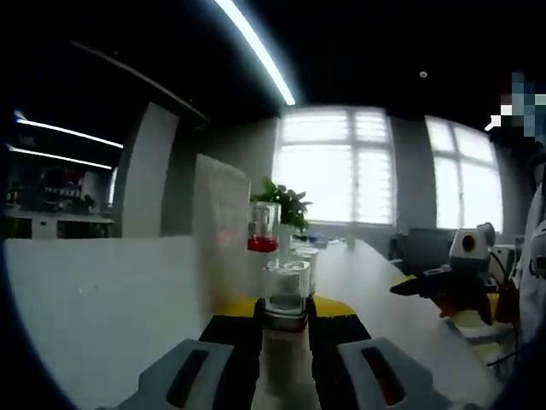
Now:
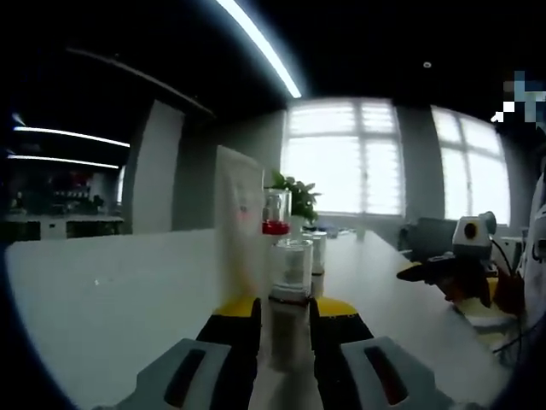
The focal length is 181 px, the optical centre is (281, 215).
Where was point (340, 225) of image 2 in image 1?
[331, 235]
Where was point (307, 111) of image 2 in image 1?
[300, 119]
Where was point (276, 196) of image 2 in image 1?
[265, 208]
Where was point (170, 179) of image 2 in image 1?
[161, 183]
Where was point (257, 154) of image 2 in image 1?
[249, 160]
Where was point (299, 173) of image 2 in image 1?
[290, 182]
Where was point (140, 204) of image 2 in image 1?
[130, 207]
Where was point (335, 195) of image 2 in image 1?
[326, 203]
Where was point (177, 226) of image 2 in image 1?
[166, 231]
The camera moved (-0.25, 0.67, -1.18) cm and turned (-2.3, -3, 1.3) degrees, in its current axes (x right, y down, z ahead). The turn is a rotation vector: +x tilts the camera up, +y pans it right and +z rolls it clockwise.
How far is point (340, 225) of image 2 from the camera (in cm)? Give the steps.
In image 1: (331, 235)
Lens distortion: small
Corrected for the turn = (331, 235) rotated by (2.3, 3, -1.3) degrees = (342, 227)
Shift in x = 342 − 340 = 2 px, too small to triangulate
Estimated depth ≈ 225.8 cm
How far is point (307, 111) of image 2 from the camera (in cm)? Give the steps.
In image 1: (300, 119)
Lens distortion: too large to triangulate
Estimated depth ≈ 245.1 cm
